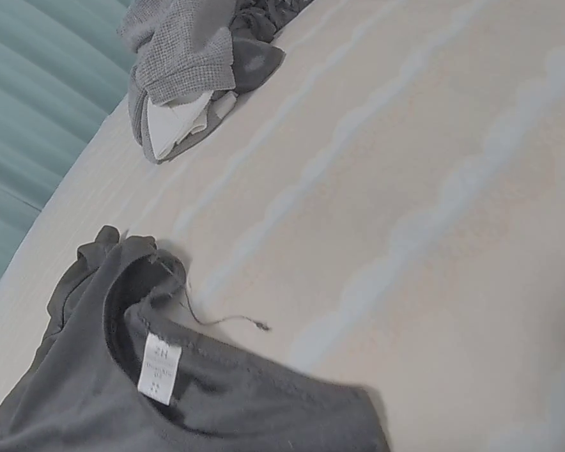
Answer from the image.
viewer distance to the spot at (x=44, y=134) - 126 cm
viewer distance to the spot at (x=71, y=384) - 20 cm
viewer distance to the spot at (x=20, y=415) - 23 cm
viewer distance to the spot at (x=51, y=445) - 18 cm
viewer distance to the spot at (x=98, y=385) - 18 cm
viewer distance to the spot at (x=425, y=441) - 8 cm
